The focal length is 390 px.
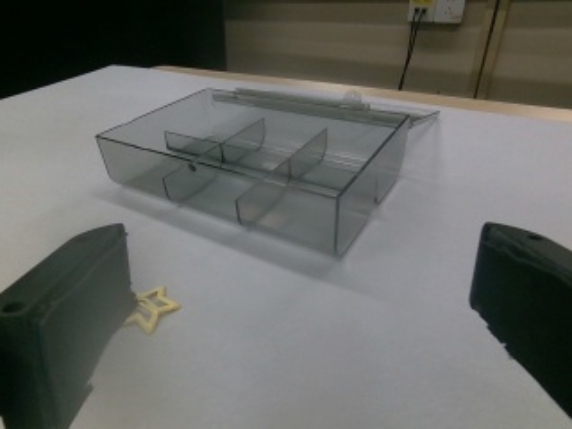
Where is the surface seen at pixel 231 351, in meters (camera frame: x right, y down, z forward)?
(-0.024, 0.059, 0.166)

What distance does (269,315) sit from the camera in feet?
0.599

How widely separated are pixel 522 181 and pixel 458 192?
1.89 inches

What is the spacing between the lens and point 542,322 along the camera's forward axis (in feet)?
0.242

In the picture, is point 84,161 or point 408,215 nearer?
point 408,215

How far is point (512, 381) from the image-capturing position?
15.2cm

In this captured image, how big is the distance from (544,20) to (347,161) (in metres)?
1.236

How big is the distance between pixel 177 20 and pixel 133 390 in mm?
1430

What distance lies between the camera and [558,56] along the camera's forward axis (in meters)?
1.192

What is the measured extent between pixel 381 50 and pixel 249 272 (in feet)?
4.704

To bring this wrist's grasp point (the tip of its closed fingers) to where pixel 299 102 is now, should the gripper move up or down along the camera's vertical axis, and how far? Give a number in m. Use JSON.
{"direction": "up", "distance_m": 0.096}

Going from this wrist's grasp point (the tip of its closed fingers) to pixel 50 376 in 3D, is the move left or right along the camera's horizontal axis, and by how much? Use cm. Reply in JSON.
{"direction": "left", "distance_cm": 4.0}

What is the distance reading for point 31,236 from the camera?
0.241 meters

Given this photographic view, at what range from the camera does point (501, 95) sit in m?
1.327

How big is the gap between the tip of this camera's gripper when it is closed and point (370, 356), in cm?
7.9

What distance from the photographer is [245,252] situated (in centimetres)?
22.1

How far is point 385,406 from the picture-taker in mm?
145

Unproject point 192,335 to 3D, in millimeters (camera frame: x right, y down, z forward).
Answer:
(-43, 55, 174)

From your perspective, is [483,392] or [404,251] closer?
[483,392]

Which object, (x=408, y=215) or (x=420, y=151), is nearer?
(x=408, y=215)

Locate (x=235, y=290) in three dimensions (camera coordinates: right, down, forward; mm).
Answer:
(-26, 39, 196)

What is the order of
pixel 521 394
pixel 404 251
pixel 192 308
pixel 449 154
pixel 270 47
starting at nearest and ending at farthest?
pixel 521 394, pixel 192 308, pixel 404 251, pixel 449 154, pixel 270 47

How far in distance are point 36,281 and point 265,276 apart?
0.478 ft

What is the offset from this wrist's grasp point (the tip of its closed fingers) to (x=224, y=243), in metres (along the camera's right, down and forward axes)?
(-0.039, 0.011, 0.115)

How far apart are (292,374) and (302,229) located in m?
0.075

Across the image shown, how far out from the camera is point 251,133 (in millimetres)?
317

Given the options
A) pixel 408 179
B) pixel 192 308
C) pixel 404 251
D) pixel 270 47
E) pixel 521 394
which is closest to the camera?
pixel 521 394
